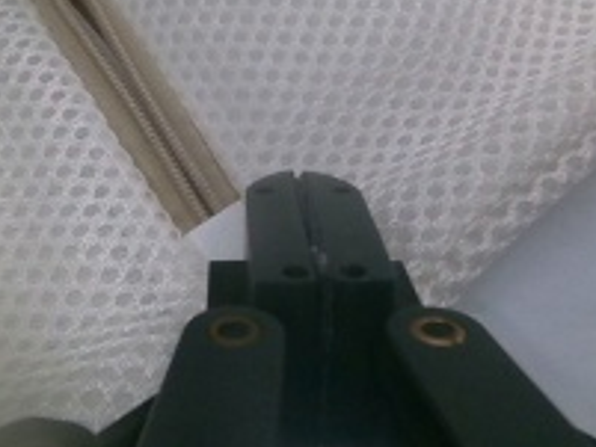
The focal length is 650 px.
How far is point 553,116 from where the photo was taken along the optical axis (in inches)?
4.06

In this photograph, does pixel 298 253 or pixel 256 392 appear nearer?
pixel 256 392

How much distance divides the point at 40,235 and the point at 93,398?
26 mm

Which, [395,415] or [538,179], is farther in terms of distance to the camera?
[538,179]

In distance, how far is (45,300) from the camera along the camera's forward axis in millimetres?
88

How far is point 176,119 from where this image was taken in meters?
0.104

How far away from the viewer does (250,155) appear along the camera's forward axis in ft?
0.338

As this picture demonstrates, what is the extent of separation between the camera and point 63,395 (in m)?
0.081

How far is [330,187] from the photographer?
0.093m

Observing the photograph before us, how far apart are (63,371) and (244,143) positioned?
4.4 centimetres

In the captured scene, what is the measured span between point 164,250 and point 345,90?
0.041 m

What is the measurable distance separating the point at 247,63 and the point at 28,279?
0.050 meters

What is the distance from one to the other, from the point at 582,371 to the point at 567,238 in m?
0.022

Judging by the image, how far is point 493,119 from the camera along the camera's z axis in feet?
0.341

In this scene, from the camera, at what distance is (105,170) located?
0.096m

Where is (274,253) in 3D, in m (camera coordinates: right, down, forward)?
(-0.003, 0.003, 0.078)

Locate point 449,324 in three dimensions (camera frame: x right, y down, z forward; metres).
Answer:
(0.015, 0.010, 0.069)

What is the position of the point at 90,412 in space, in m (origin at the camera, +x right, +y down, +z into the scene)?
(-0.026, 0.023, 0.079)

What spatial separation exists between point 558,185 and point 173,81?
64 millimetres

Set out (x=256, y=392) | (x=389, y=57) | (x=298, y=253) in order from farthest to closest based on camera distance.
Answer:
1. (x=389, y=57)
2. (x=298, y=253)
3. (x=256, y=392)

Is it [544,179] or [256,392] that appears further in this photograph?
[544,179]

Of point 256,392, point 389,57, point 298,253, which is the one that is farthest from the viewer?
point 389,57

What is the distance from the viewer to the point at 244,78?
0.108m
